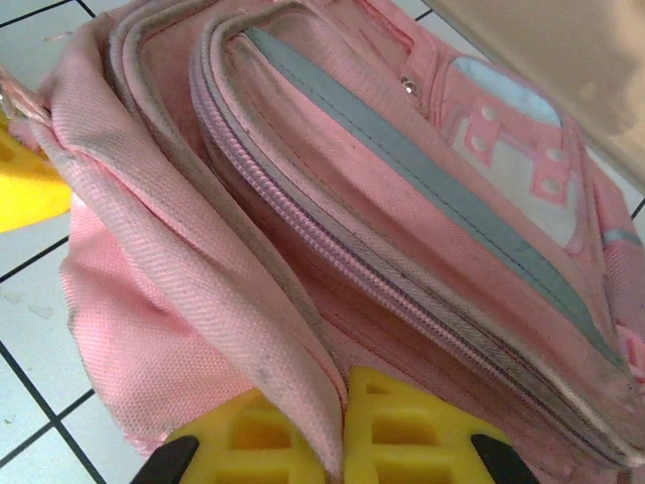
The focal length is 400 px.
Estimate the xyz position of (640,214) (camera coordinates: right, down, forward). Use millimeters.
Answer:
(312, -31, 387)

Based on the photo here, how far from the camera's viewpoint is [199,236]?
7.6 cm

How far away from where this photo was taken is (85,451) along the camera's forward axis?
240mm

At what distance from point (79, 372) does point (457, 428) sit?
0.27 metres

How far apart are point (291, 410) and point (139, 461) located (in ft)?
0.77

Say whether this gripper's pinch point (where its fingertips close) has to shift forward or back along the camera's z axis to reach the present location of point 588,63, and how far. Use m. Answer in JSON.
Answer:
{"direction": "forward", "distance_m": 0.299}

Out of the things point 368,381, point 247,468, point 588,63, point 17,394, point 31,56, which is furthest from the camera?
point 588,63

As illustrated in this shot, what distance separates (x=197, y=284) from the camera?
0.236 feet

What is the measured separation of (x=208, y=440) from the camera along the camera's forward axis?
0.206 feet

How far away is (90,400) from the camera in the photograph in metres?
0.25

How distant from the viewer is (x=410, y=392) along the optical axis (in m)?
0.08

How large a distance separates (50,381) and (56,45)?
0.915ft

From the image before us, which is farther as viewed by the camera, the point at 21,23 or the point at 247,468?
the point at 21,23

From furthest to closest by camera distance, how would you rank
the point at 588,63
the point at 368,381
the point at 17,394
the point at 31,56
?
the point at 588,63 > the point at 31,56 > the point at 17,394 > the point at 368,381

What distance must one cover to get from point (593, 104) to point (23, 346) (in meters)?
0.54

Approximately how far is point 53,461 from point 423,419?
263 mm

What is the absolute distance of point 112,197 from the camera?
0.256ft

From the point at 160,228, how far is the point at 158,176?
0.01 metres

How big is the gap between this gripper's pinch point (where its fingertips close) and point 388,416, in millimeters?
25

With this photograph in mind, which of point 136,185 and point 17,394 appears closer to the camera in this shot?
point 136,185

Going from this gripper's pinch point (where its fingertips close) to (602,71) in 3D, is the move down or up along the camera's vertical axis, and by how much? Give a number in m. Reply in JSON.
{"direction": "up", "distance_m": 0.207}

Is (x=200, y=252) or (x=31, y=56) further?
(x=31, y=56)

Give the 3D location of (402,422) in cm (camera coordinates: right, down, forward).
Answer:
(1.4, 3.1, 7.1)

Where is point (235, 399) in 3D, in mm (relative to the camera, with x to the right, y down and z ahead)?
(-17, 30, 77)

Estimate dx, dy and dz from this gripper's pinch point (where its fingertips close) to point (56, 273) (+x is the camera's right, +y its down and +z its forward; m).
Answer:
(-0.186, -0.015, 0.180)

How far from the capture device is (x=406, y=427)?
2.78 inches

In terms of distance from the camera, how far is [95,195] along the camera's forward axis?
0.08 meters
